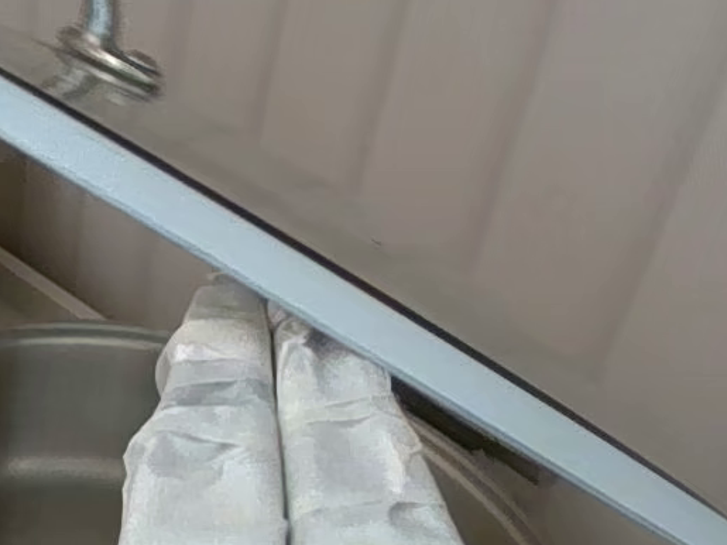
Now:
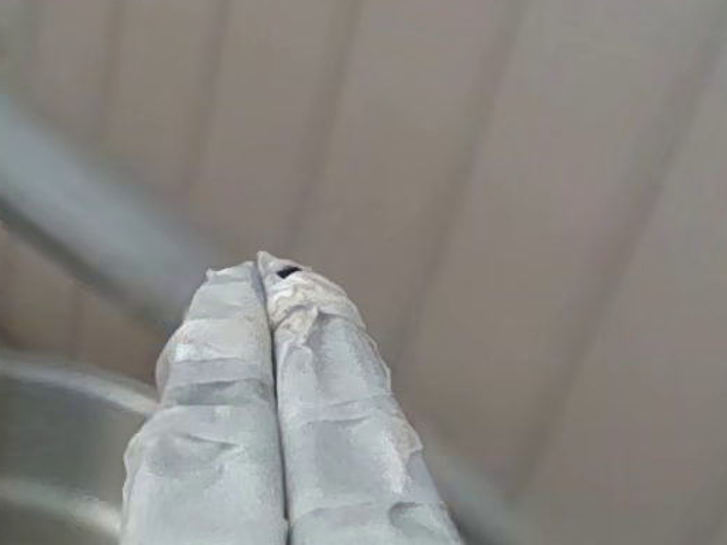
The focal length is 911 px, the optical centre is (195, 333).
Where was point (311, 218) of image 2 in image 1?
[494, 190]
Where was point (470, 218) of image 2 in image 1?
[689, 181]
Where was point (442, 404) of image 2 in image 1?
[646, 391]
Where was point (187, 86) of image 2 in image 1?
[354, 57]
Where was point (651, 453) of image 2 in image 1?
out of view
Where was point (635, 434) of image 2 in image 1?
out of view
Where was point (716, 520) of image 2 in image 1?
out of view
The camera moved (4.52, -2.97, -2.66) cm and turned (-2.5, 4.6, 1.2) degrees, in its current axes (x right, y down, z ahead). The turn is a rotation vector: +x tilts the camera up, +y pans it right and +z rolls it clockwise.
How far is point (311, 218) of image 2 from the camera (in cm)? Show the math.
Same point in image 1: (494, 190)
Lens distortion: small
With the camera's turn undone = (494, 190) rotated by (2.5, -4.6, -1.2) degrees = (414, 147)
Parallax in x = 414 - 311 = 103 px
Pixels from centre = 414 - 195 = 219 px
Depth = (focal length * move right - pixels from centre * move ahead) / parallax = (911 * 4.52 - 219 * (-2.66)) / 103 = (4117.72 - (-582.54)) / 103 = 4700.26 / 103 = 45.6 cm
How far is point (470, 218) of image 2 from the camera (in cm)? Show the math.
Same point in image 1: (689, 181)
Lens distortion: small
With the camera's turn undone = (689, 181) rotated by (2.5, -4.6, -1.2) degrees = (598, 137)
Parallax in x = 598 - 470 = 128 px
Pixels from centre = 598 - 195 = 403 px
Depth = (focal length * move right - pixels from centre * move ahead) / parallax = (911 * 4.52 - 403 * (-2.66)) / 128 = (4117.72 - (-1071.98)) / 128 = 5189.7 / 128 = 40.5 cm
